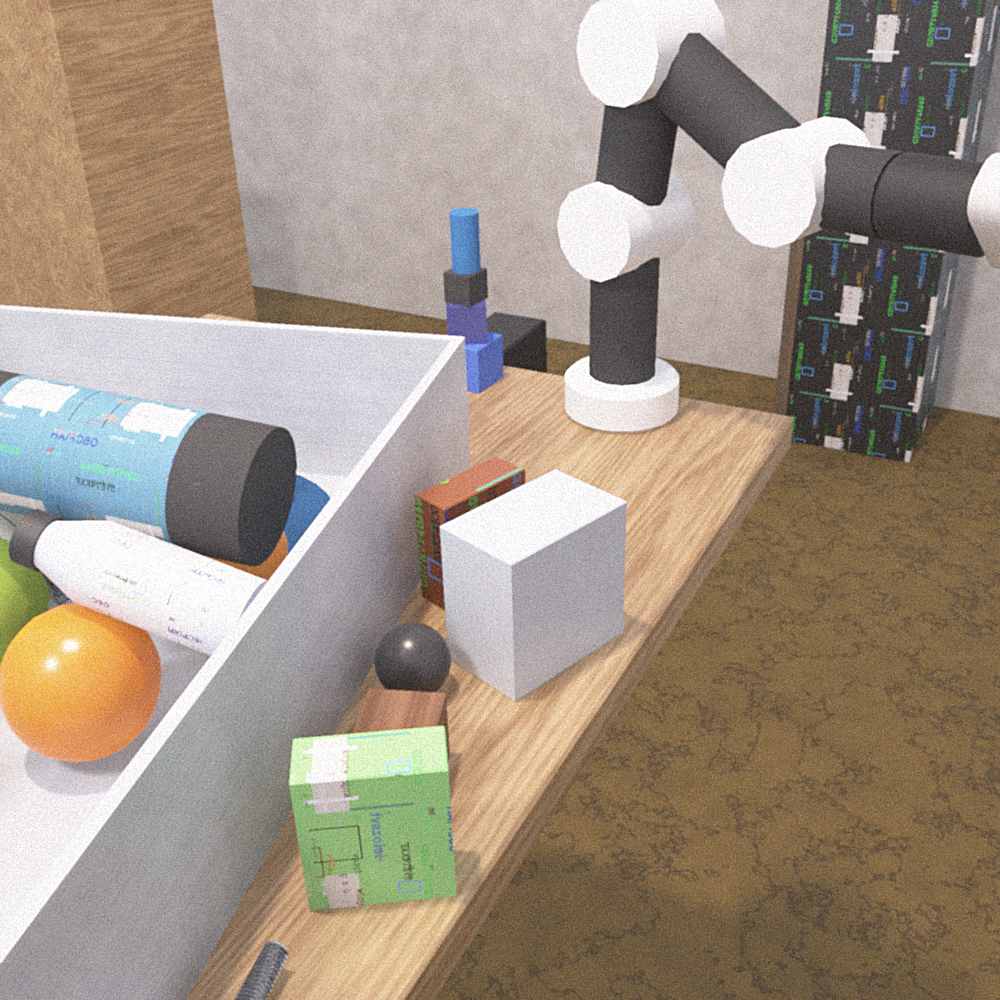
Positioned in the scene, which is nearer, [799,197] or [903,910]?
[799,197]

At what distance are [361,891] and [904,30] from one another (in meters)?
2.314

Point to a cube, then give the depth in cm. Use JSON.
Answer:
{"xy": [467, 322], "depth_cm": 98.3}

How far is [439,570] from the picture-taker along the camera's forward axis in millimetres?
705

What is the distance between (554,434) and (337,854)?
0.489 m

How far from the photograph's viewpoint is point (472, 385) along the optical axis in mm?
1001

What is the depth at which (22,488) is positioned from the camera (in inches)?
23.63

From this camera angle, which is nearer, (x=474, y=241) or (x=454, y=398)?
(x=454, y=398)

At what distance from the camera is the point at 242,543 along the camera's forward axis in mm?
588

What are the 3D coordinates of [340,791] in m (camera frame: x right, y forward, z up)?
(-0.067, 0.484, -0.123)

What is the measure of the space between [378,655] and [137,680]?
127mm

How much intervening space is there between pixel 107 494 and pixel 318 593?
0.121 m

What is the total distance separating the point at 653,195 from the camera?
84.9 cm

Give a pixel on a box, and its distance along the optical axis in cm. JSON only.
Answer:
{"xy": [534, 581], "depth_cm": 61.3}

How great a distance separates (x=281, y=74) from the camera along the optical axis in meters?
3.564

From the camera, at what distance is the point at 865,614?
7.281 feet

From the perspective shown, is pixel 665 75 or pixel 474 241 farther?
pixel 474 241

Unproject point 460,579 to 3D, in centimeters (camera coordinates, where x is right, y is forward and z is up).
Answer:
(-2.2, 63.4, -4.4)

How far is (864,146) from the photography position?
2.432 feet
